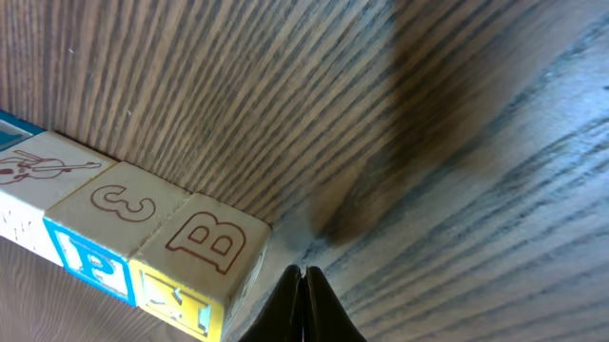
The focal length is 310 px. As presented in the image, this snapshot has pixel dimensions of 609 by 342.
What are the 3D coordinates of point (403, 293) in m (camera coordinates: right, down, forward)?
(0.033, 0.040, 0.099)

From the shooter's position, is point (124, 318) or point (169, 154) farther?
point (124, 318)

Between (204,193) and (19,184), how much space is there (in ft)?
0.177

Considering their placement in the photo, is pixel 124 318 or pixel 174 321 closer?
pixel 174 321

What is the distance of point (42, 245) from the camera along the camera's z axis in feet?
0.323

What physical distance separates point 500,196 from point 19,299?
15.08 inches

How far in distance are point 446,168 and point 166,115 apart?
0.077 m

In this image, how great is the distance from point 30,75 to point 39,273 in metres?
0.182

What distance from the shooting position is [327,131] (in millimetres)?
75

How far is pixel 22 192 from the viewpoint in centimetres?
9.1

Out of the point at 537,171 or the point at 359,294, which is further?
the point at 359,294

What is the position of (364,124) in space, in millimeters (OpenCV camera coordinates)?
(15, -10, 71)

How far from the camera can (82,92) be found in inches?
3.83

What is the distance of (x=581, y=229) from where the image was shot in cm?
6.8

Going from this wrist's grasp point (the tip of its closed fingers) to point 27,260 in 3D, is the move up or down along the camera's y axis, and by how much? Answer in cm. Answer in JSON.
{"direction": "down", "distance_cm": 2.8}

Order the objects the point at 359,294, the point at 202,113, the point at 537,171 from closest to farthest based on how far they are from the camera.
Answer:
the point at 537,171, the point at 202,113, the point at 359,294

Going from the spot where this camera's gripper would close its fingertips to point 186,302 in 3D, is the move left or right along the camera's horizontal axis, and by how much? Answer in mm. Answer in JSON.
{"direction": "left", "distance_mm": 32}

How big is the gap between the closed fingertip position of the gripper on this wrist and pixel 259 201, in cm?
2.8

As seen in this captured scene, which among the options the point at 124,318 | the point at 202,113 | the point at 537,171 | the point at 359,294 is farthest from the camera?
the point at 124,318

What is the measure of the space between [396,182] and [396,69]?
0.028 meters

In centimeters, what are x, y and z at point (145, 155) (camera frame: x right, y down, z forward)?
(-5.3, -0.5, 10.4)

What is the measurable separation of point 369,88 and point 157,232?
7.1 cm

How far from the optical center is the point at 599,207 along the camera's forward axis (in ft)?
0.209

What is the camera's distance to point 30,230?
9.5 cm

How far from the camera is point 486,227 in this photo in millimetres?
75

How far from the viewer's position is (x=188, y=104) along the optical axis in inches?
3.35

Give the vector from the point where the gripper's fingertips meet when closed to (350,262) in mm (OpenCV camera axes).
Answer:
(16, -5, 4)
